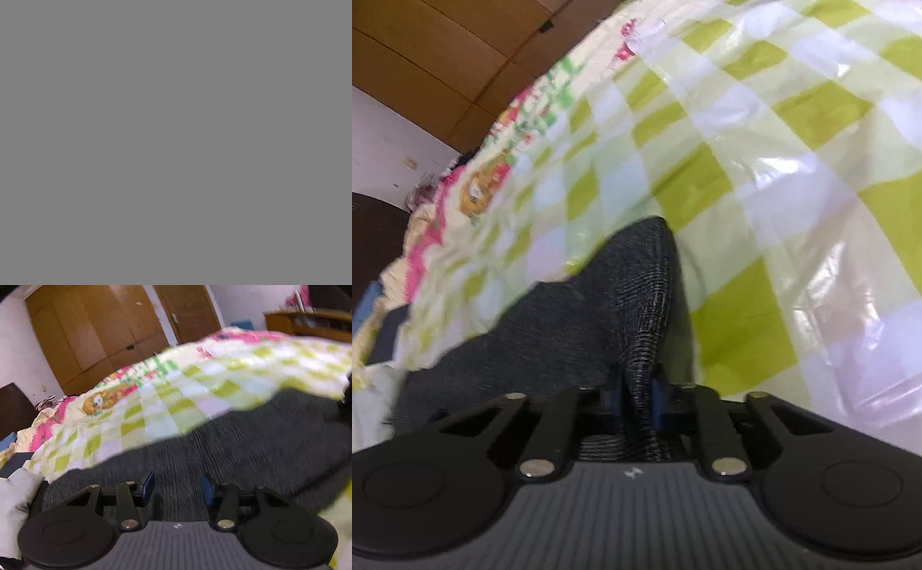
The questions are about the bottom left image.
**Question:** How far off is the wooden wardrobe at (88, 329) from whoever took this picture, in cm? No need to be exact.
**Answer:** 153 centimetres.

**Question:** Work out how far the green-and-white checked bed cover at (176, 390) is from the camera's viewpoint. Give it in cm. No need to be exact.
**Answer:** 41 centimetres.

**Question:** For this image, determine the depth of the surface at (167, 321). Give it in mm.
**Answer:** 2153 millimetres.

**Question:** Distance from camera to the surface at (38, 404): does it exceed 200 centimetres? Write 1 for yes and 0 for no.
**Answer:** 0

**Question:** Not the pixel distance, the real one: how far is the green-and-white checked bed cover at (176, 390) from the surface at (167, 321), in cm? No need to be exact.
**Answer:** 246 centimetres.

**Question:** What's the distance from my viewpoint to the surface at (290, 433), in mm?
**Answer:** 164 millimetres.

